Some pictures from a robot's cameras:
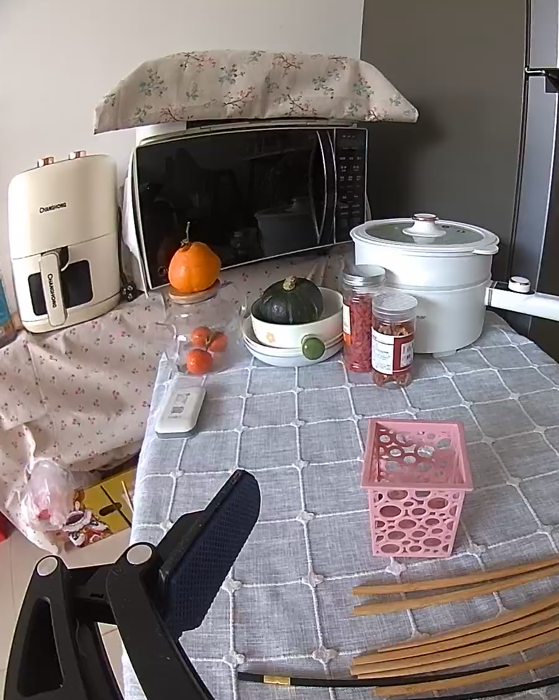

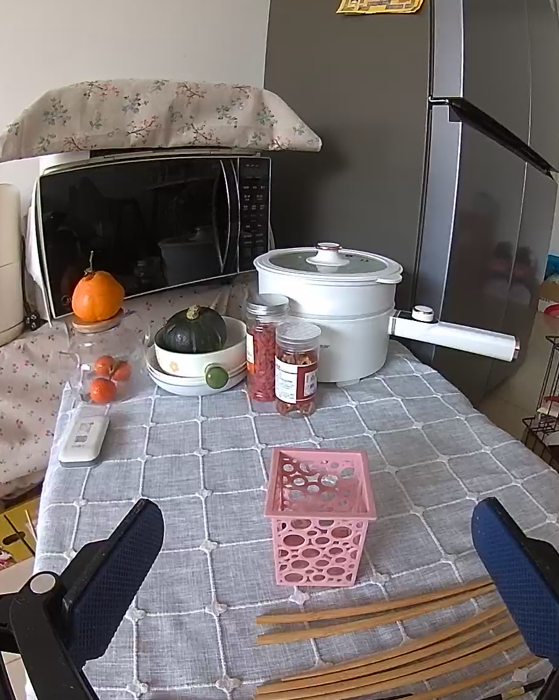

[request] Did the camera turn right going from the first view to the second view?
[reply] yes
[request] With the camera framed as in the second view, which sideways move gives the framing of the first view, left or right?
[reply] left
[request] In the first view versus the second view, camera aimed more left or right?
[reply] left
